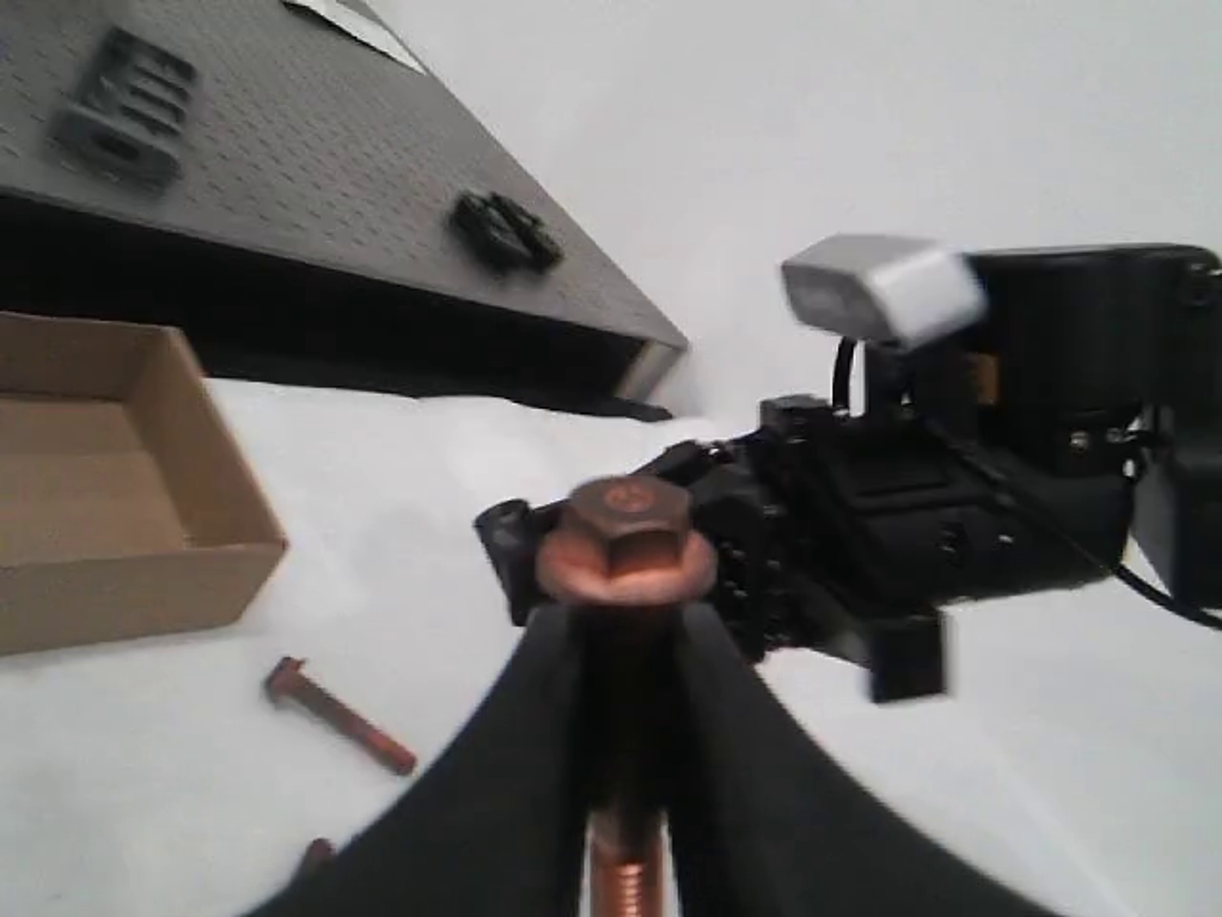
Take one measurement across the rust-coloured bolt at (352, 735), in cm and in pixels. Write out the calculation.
Actual size ≈ 6.7 cm
Opposite edges: (275, 669), (395, 772)
Apparent size = √((395 - 275)² + (772 - 669)²) = 158 px
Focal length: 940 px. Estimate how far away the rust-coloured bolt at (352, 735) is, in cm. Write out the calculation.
Distance from the camera = focal length · actual size / apparent size = 940 · 6.7 / 158 = 39.9 cm
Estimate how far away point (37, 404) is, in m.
0.45
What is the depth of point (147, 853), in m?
0.32
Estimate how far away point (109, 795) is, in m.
0.32
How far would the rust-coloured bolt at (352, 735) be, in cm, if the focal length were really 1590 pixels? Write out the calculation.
Distance from the camera = focal length · actual size / apparent size = 1590 · 6.7 / 158 = 67.4 cm
